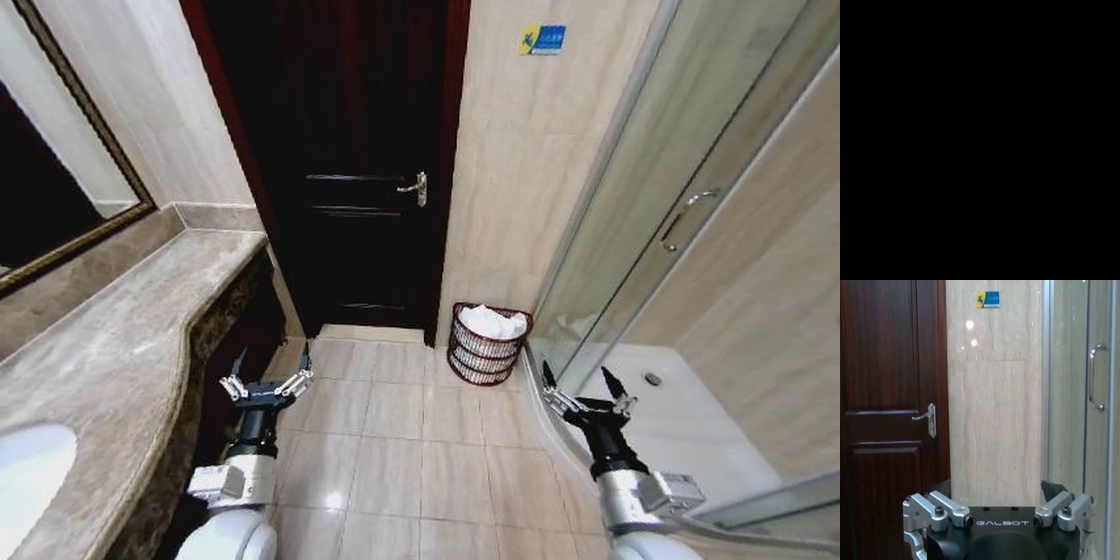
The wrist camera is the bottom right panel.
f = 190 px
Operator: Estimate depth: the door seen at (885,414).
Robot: 1.151 metres
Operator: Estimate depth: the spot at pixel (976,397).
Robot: 1.050 metres
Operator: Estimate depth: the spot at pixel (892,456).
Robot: 1.165 metres
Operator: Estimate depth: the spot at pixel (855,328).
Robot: 1.125 metres
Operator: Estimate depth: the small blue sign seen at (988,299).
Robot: 1.025 metres
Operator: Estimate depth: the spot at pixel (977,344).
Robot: 1.036 metres
